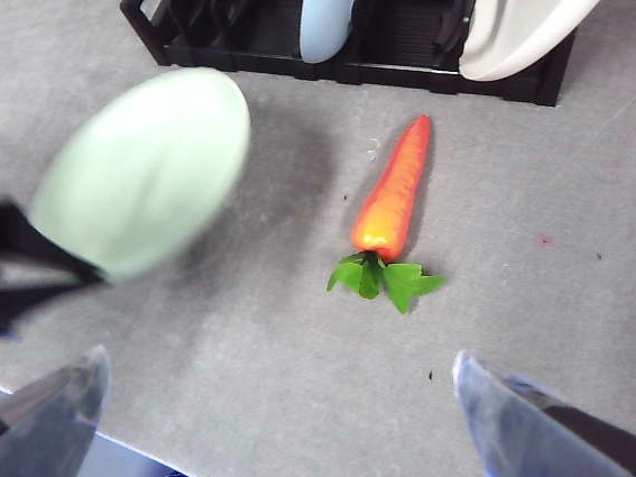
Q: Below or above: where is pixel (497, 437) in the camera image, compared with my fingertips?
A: Below
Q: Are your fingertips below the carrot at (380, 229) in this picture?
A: Yes
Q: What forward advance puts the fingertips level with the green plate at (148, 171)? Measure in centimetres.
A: 31.9 cm
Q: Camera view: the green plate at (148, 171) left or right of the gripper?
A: Left
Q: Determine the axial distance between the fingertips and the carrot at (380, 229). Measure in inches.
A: 9.9 in
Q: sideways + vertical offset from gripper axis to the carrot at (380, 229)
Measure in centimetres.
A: Right by 7.2 cm; down by 3.9 cm
